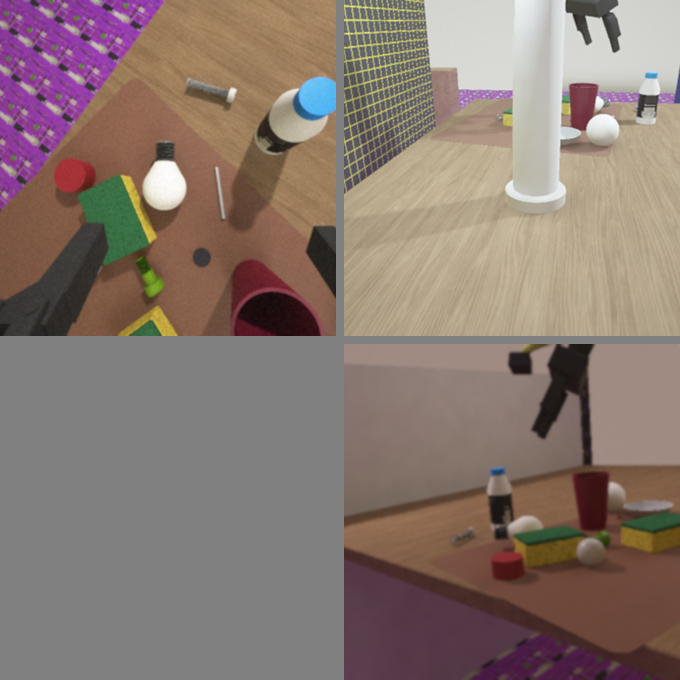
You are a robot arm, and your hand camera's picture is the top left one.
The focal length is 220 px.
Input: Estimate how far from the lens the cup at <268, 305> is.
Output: 0.24 metres
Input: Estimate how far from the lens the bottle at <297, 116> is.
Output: 0.17 metres
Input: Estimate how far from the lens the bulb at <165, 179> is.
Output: 0.25 metres
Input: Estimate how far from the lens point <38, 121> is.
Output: 1.20 metres
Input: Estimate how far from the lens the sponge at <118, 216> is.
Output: 0.27 metres
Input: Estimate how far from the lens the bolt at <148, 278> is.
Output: 0.28 metres
